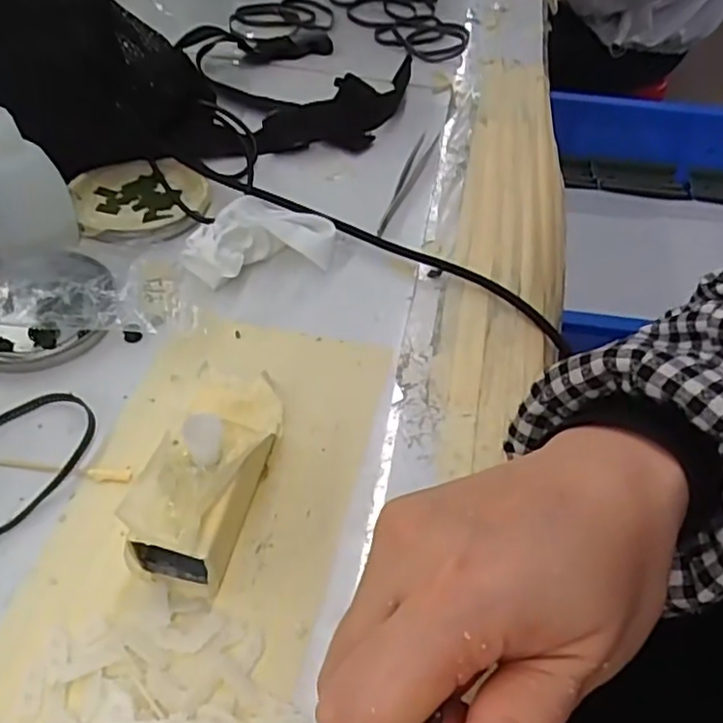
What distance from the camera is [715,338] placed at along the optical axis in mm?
290

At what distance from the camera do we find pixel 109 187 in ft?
1.362

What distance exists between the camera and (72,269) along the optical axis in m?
0.355

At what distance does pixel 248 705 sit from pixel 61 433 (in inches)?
5.67

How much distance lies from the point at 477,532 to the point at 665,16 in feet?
3.885

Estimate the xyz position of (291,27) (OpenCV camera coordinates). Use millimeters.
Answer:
(-62, -294, 585)

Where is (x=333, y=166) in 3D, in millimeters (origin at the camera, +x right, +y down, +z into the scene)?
(-18, -129, 440)

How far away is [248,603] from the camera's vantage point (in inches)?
9.79

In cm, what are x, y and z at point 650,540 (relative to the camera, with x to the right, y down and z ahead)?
(8.1, 5.0, 18.7)

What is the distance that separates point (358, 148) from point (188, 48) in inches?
6.80

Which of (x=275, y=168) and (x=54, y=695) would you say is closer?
(x=54, y=695)

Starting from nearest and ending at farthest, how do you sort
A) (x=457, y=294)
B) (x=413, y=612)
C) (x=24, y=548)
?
(x=413, y=612) → (x=24, y=548) → (x=457, y=294)

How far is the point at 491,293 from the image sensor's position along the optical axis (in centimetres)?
36.0

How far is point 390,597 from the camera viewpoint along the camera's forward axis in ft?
0.569

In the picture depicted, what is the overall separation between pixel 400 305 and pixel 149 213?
16.3cm

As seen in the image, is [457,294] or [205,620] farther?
[457,294]

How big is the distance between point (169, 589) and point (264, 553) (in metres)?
0.037

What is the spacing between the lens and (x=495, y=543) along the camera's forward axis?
169 mm

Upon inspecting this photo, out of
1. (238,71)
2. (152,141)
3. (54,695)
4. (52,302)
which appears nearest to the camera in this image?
(54,695)

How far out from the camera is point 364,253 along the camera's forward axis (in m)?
0.384

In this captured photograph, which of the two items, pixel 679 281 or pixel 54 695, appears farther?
pixel 679 281

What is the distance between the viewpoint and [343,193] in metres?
0.445

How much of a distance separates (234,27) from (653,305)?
0.528 metres
